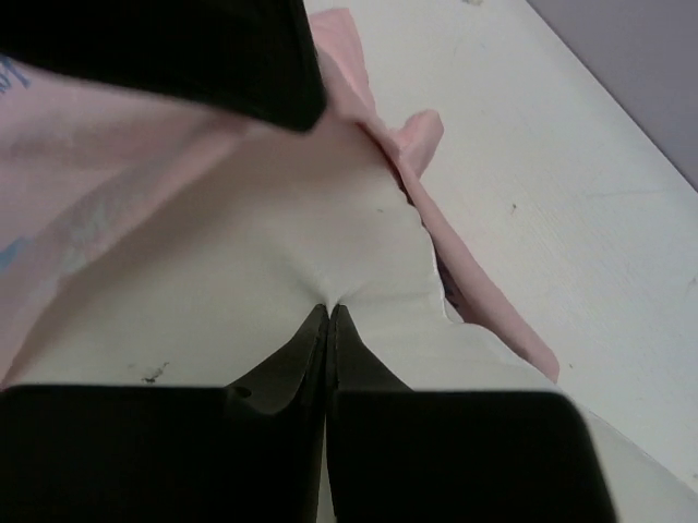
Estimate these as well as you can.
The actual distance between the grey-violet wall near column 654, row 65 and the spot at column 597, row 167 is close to 10 centimetres.
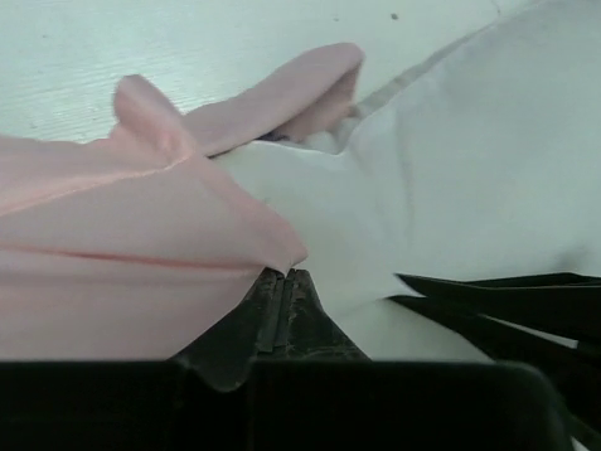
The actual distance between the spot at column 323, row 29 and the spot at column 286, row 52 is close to 4 centimetres.
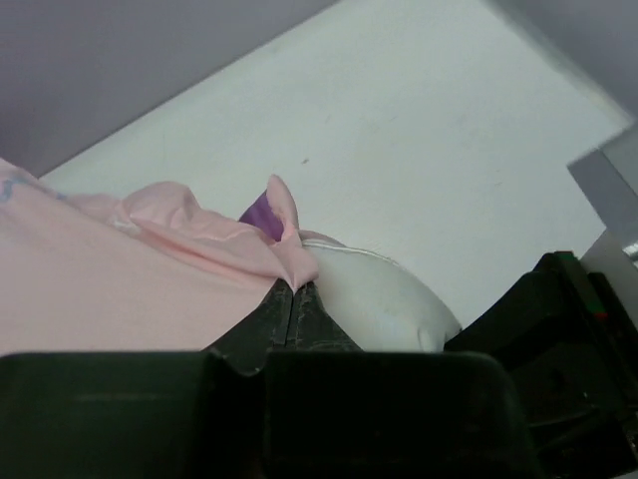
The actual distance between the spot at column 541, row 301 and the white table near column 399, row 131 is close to 47 centimetres.
